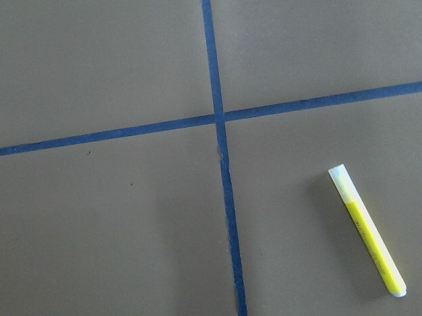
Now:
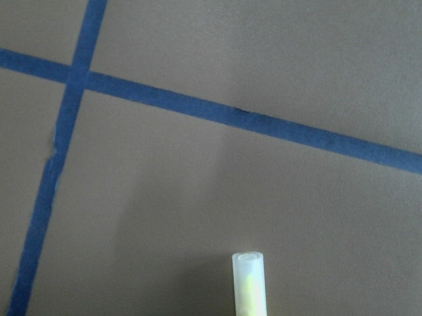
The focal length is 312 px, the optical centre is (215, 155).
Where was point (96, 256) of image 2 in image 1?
[260, 197]
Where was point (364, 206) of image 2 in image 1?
[386, 121]
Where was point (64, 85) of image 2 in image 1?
[214, 124]
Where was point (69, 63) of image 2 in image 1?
[213, 113]
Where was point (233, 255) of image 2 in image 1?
[328, 170]
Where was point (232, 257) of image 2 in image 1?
[328, 171]
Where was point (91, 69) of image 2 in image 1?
[224, 111]
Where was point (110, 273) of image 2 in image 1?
[270, 202]
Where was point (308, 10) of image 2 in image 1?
[316, 39]
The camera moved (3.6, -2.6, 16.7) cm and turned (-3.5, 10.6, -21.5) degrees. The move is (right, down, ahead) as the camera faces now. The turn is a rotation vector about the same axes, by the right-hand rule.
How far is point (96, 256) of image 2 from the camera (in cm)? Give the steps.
Same point in image 1: (260, 197)
Lens distortion: small
Corrected for the turn = (260, 197) rotated by (3.5, -10.6, 21.5) degrees = (188, 181)
Disparity in x = 188 − 96 = 92 px
Pixels from centre = 188 − 215 = -27 px
Depth = (focal length × move right − pixels from centre × move ahead) / disparity = (312 × 3.6 − (-27) × 16.7) / 92 = (1123.2 − (-450.9)) / 92 = 1574.1 / 92 = 17.1 cm
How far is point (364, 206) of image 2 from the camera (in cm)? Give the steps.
Same point in image 1: (386, 121)
Lens distortion: small
Corrected for the turn = (386, 121) rotated by (3.5, -10.6, 21.5) degrees = (322, 156)
Disparity in y = 156 − 206 = -50 px
Pixels from centre = 156 − 155 = 1 px
Depth = (focal length × move down − pixels from centre × move ahead) / disparity = (312 × (-2.6) − 1 × 16.7) / (-50) = (-811.2 − 16.7) / (-50) = -827.9 / (-50) = 16.6 cm
